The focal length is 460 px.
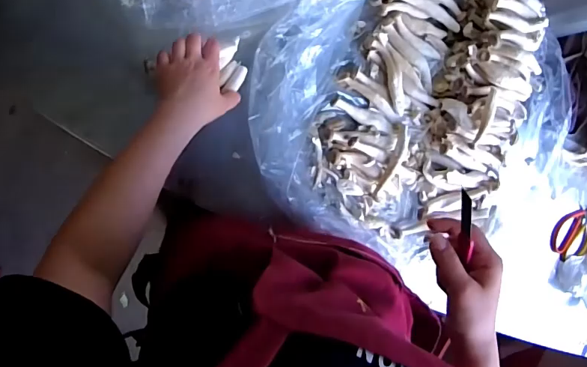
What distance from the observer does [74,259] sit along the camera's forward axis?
358 millimetres

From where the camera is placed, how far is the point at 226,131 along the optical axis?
610mm

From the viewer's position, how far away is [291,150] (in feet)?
1.932

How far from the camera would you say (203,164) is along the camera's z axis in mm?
616

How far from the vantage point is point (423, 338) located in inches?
21.54

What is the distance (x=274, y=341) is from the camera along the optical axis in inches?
9.44

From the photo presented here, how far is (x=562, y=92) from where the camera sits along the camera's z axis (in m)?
0.652

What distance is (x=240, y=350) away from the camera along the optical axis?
22.5cm
